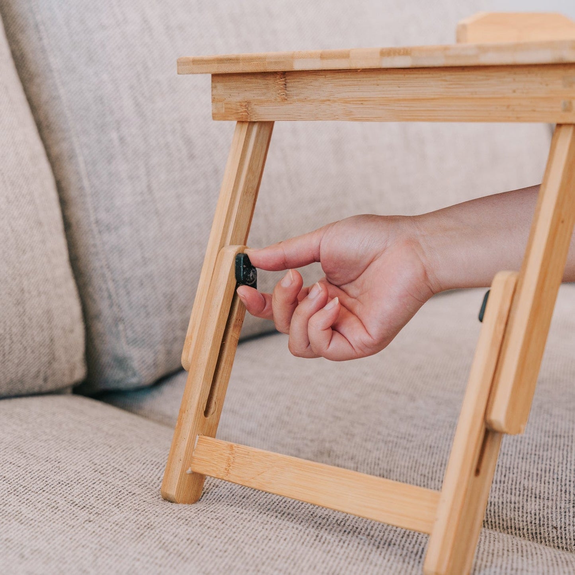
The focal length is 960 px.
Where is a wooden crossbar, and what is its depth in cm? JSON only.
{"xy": [318, 483], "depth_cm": 62.2}
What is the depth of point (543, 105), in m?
0.57
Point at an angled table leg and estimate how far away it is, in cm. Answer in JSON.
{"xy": [216, 308], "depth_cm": 68.2}
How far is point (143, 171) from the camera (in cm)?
88.2
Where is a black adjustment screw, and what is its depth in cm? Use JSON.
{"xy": [245, 271], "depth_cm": 68.7}
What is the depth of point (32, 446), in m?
0.71
